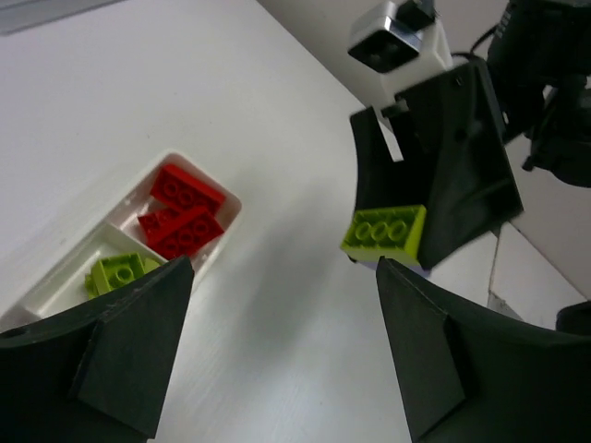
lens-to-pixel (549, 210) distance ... 66.8 centimetres.
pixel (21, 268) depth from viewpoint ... 29.4 centimetres.
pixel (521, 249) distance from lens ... 70.7 centimetres.
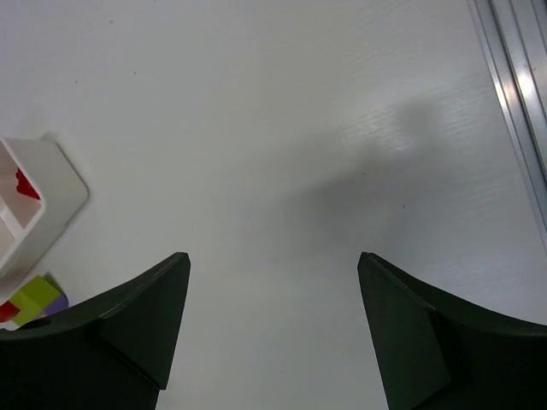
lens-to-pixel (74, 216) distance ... 40.8 centimetres.
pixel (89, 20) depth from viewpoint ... 33.7 centimetres.
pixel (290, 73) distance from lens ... 27.5 centimetres.
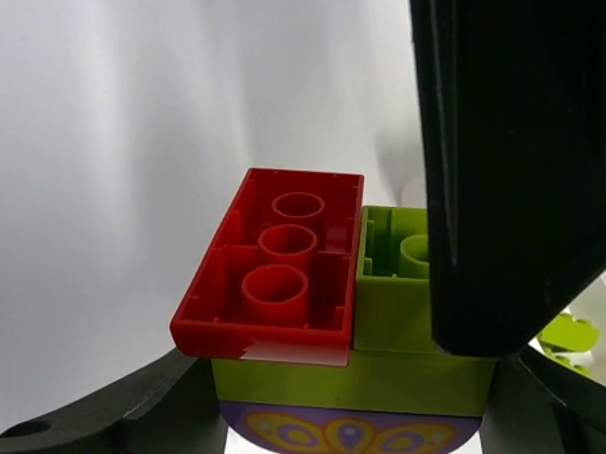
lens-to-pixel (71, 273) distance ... 27.3 centimetres.
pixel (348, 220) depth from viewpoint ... 12.6 centimetres.
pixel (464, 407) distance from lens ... 11.5 centimetres.
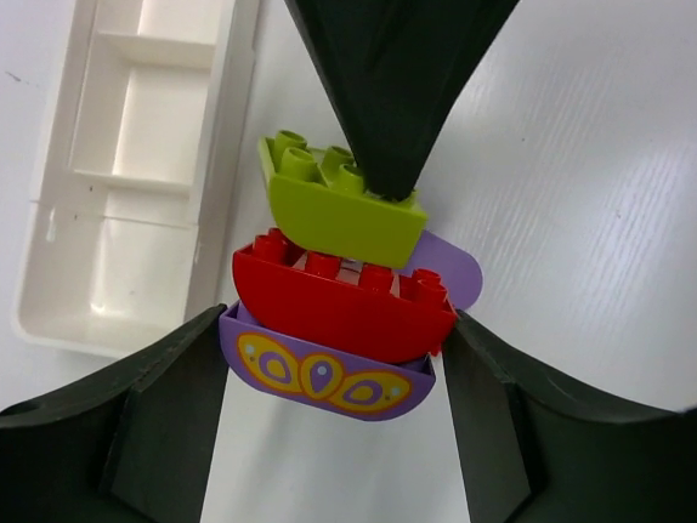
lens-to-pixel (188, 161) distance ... 31.8 centimetres.
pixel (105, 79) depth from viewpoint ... 30.0 centimetres.
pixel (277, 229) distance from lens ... 13.8 centimetres.
